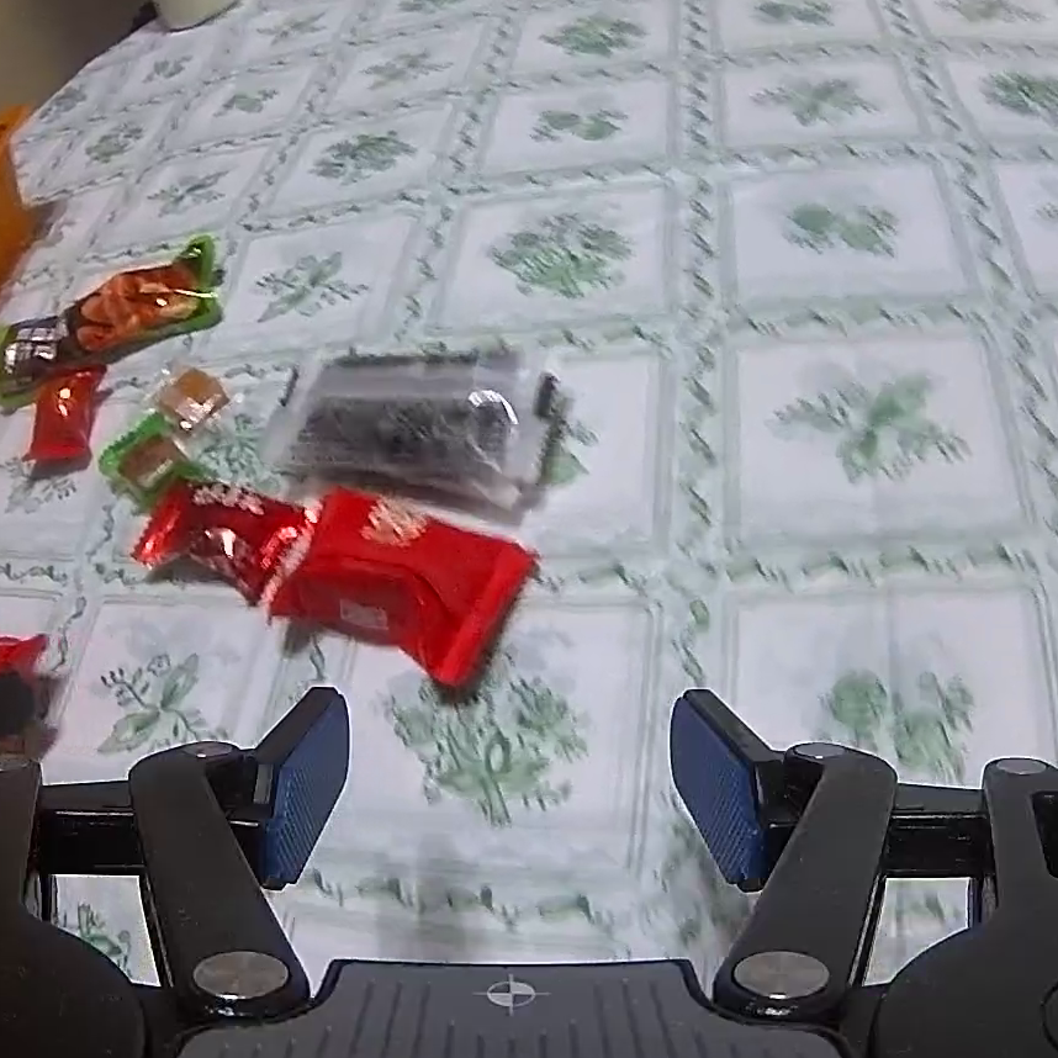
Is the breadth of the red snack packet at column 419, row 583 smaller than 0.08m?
Yes
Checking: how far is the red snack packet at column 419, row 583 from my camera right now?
Approx. 23.0cm
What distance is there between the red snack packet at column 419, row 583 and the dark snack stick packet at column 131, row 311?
Approx. 20.2cm
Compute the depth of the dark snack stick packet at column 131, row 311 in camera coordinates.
Approx. 34.9cm
